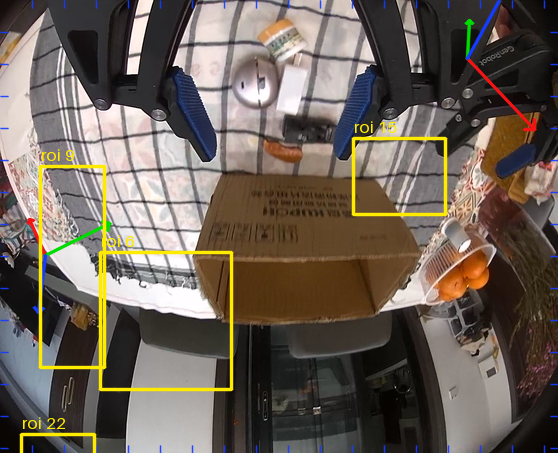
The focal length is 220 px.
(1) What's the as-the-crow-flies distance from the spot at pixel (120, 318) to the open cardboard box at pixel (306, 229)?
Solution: About 321.2 centimetres
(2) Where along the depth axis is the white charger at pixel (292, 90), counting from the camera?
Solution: About 18.9 centimetres
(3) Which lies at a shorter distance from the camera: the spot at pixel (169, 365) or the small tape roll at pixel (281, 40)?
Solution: The small tape roll at pixel (281, 40)
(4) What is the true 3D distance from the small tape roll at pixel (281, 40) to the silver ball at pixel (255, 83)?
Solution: About 5.4 centimetres
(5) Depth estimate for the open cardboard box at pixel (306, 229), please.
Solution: About 20.2 centimetres
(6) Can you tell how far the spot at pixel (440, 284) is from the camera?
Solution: About 37.6 centimetres
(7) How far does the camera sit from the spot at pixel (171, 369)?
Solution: About 100.0 centimetres
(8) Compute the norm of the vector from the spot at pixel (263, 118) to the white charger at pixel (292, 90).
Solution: About 6.6 centimetres
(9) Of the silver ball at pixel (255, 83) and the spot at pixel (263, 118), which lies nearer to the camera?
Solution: The silver ball at pixel (255, 83)
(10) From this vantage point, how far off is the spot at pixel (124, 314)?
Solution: About 221.2 centimetres
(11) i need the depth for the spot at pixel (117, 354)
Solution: About 175.4 centimetres
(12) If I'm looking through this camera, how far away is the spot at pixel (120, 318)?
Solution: About 211.3 centimetres
